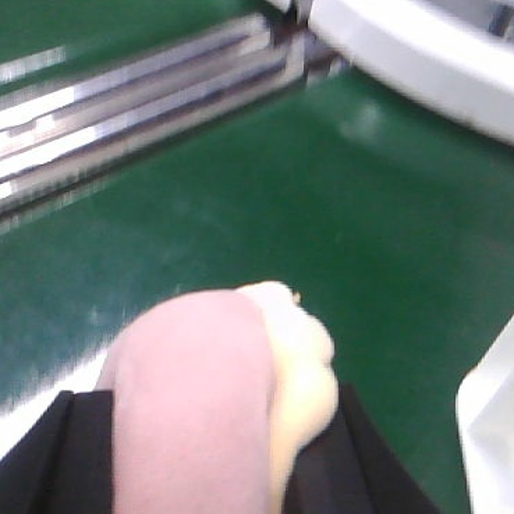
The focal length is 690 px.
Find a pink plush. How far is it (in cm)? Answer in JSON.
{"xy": [188, 371], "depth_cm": 10.2}
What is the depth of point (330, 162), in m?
0.418
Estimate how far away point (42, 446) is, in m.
0.094
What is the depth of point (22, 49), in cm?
46.7
